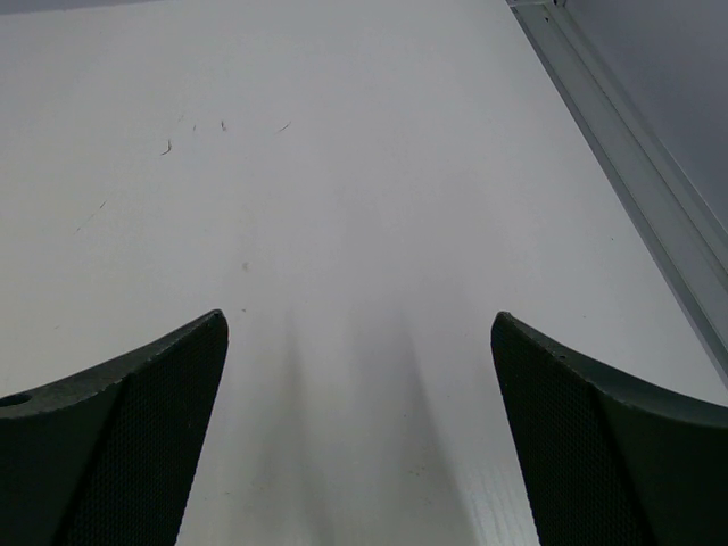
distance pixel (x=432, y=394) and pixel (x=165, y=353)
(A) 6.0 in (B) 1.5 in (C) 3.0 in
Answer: A
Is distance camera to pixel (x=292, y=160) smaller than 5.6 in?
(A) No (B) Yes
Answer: A
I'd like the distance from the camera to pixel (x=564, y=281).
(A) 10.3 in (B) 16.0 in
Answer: A
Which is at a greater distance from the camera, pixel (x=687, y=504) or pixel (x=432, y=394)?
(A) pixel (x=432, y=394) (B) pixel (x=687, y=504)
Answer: A
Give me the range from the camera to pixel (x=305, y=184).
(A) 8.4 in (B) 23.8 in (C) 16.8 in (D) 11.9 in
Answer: D
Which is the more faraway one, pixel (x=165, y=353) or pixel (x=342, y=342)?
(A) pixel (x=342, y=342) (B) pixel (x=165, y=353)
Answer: A
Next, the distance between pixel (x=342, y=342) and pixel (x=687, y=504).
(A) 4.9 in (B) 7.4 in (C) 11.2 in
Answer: B
